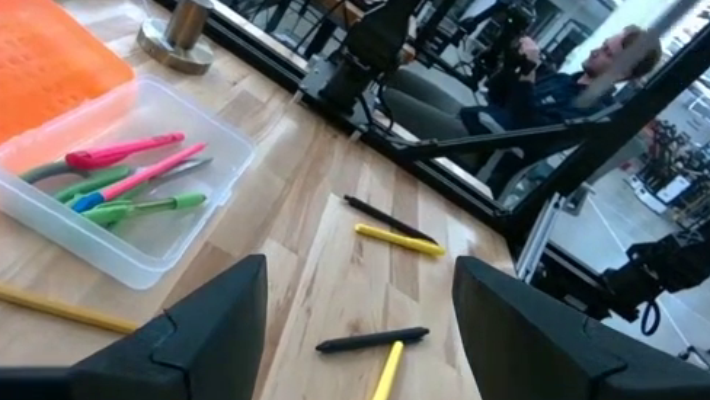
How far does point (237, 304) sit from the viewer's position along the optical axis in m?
0.079

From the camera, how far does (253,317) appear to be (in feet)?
0.297

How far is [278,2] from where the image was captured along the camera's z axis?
2.469 metres

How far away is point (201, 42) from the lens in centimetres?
62.6

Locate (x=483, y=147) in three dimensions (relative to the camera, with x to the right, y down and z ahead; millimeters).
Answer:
(196, -80, 736)

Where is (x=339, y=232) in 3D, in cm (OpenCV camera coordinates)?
(-1.8, 3.5, 51.7)

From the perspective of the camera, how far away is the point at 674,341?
359.5cm

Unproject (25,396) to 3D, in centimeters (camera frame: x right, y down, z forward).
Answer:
(-2.4, 1.4, 3.2)

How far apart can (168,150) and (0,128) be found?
137 millimetres

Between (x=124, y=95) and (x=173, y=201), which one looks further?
(x=124, y=95)

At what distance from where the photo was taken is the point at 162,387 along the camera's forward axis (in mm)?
52

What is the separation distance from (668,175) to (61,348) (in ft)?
18.639

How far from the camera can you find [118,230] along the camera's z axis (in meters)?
0.329

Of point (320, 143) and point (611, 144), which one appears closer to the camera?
point (320, 143)

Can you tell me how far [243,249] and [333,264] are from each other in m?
0.100

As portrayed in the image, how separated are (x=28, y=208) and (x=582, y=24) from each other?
548.6 cm

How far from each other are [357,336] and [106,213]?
0.220 meters

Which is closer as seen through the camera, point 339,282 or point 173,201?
point 173,201

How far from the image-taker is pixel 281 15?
8.328ft

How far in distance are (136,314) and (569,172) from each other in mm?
658

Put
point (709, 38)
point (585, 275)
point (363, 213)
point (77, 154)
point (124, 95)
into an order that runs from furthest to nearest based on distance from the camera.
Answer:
point (585, 275)
point (709, 38)
point (363, 213)
point (124, 95)
point (77, 154)

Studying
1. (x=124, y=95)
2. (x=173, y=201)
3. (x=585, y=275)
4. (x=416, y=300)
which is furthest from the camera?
(x=585, y=275)

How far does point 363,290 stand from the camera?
1.527 ft
